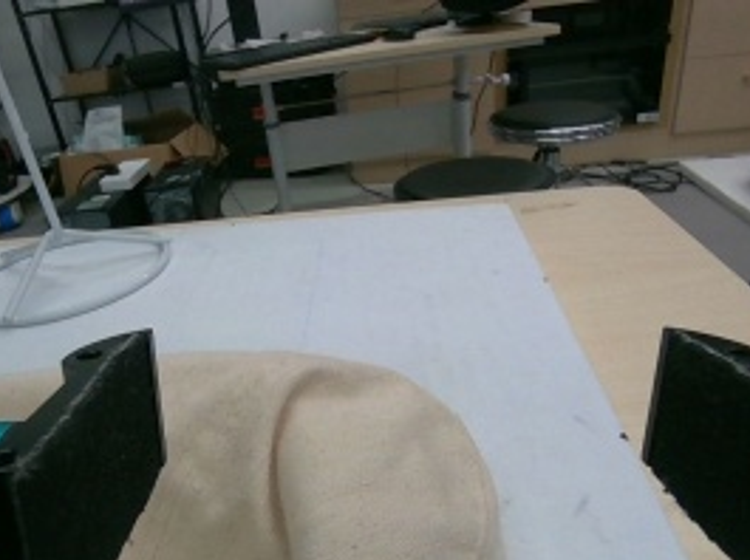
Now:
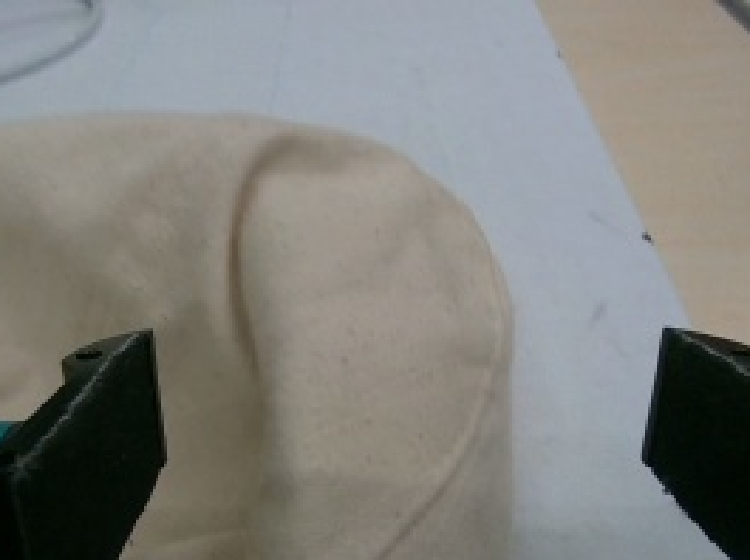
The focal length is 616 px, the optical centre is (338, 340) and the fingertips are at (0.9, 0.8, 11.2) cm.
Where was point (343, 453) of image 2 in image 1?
out of view
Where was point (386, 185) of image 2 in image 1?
[393, 404]
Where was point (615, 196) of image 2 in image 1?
[595, 400]
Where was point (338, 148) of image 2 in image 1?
[355, 376]
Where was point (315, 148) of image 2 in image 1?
[337, 377]
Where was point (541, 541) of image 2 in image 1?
out of view
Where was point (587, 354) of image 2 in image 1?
[573, 541]
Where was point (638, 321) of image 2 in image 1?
[617, 511]
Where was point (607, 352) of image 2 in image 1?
[590, 538]
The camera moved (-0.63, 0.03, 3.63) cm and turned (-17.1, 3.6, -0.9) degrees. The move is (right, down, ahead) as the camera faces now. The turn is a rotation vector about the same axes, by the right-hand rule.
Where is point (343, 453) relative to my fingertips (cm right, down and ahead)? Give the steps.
In image 1: out of view, so can't triangulate
Depth ≈ 8.9 cm
Right of the camera = (x − centre x) × depth ÷ focal length = (343 − 338) × 8.9 ÷ 616 = 0.1 cm
Down from the camera = (y − centre y) × depth ÷ focal length = (453 − 340) × 8.9 ÷ 616 = 1.6 cm
Offset = (right, down, depth) − fingertips = (0.1, 1.6, 8.9) − (0.9, 0.8, 11.2) = (-0.8, 0.8, -2.3) cm
Is that point where the fingertips would close? yes
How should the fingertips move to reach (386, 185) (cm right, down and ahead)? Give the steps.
In image 1: (393, 404)
Lens distortion: small
With the camera's turn undone = (393, 404) rotated by (17.1, -3.6, 0.9) degrees = (355, 219)
Disparity in y = 219 − 185 = 34 px
Pixels from centre = 219 − 340 = -121 px
Depth = (focal length × move down − pixels from centre × move ahead) ÷ disparity = (616 × 0.03 − (-121) × 3.63) ÷ 34 = (18.48 − (-439.23)) ÷ 34 = 457.71 ÷ 34 = 13.5 cm
Right of the camera = (x − centre x) × depth ÷ focal length = (386 − 338) × 13.5 ÷ 616 = 1.1 cm
Down from the camera = (y − centre y) × depth ÷ focal length = (185 − 340) × 13.5 ÷ 616 = -3.4 cm
Offset = (right, down, depth) − fingertips = (1.1, -3.4, 13.5) − (0.9, 0.8, 11.2) = (0.2, -4.2, 2.3) cm
Is that point where the fingertips would close? no
